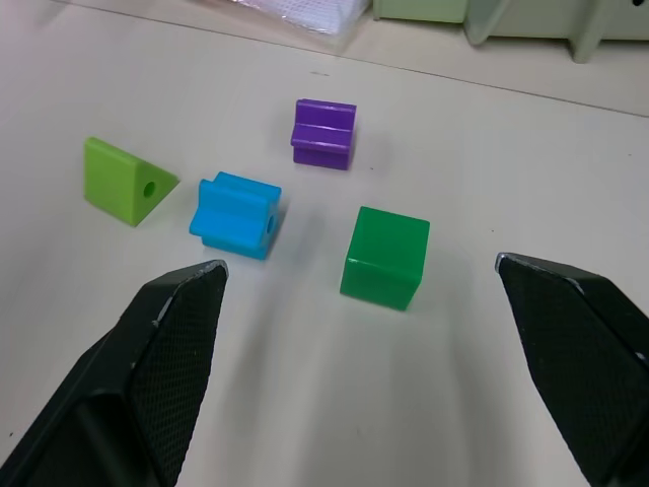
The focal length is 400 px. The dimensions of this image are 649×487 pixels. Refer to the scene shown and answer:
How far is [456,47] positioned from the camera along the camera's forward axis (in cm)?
28.6

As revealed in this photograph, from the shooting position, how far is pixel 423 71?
267 millimetres

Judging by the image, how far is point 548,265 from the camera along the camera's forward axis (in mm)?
88

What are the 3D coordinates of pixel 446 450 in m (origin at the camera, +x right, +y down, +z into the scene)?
(0.042, 0.072, 0.134)

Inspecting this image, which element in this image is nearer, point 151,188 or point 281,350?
point 281,350

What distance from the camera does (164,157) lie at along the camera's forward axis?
204mm

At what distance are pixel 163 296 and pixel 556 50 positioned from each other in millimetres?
334

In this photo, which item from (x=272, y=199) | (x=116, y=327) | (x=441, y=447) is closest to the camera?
(x=116, y=327)

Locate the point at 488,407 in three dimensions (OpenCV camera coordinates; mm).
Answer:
(59, 60, 142)

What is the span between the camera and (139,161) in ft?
0.566

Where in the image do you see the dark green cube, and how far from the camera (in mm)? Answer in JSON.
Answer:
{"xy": [386, 256], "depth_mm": 148}

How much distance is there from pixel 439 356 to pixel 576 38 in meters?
0.259

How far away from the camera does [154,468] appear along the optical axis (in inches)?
2.44

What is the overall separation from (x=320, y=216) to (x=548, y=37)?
23.0 cm

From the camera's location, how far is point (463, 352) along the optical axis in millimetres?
153

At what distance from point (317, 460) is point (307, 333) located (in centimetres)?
4.5

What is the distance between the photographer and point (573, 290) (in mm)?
73

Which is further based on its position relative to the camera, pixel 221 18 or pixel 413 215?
pixel 221 18
